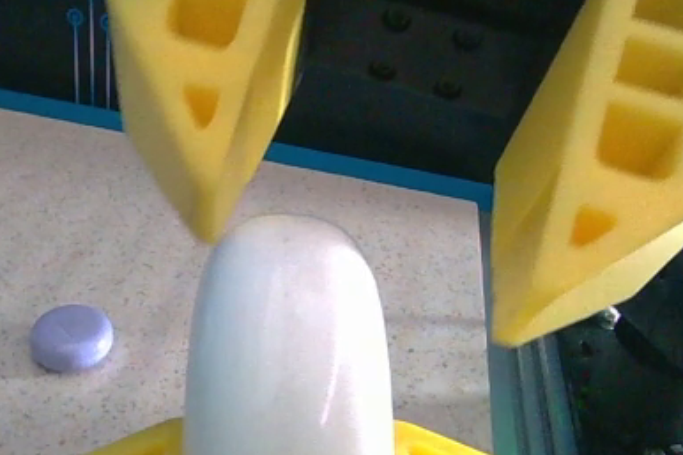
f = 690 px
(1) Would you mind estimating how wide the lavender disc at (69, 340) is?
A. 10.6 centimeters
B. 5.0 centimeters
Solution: B
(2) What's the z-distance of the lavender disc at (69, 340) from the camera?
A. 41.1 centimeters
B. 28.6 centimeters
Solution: A
